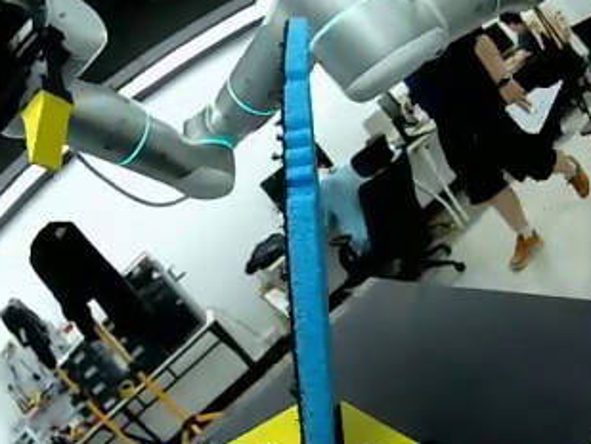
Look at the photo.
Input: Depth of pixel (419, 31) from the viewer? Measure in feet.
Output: 1.3 ft
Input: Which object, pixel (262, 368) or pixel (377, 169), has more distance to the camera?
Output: pixel (262, 368)
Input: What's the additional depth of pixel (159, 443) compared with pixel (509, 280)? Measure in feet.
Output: 3.5 ft
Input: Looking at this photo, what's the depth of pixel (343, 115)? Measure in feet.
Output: 11.8 ft
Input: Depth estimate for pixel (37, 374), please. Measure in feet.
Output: 9.3 ft
